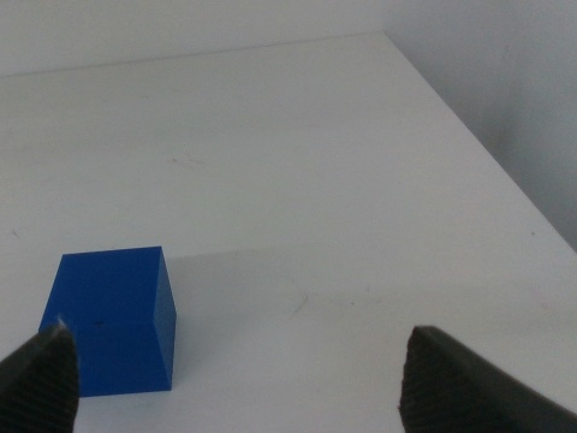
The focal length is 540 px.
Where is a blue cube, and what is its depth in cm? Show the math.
Position in the image: (109, 301)
Endpoints: (102, 252), (113, 393)
Span in the image = sqrt((113 - 102)^2 + (393 - 252)^2) = 141 px
True span ≈ 7.0 cm
Depth = focal length * true span / span in the image = 540 * 7.0 / 141 = 26.8 cm
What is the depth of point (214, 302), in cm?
31.3
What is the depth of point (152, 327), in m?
0.239
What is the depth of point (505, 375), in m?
0.094
